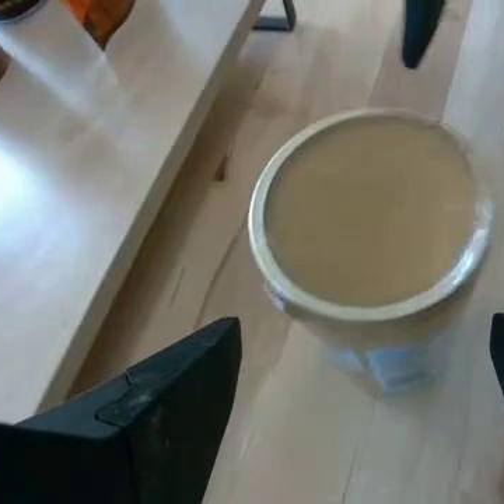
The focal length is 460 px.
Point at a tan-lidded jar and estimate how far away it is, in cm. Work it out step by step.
Location: (370, 212)
Endpoints: (252, 201), (470, 278)
Apparent size = √((470 − 252)² + (278 − 201)²) = 231 px
Actual size ≈ 5.6 cm
Depth = focal length × actual size / apparent size = 460 × 5.6 / 231 = 11.2 cm
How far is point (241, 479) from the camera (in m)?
0.195
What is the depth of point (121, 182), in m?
0.215
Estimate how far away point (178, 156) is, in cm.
22.4
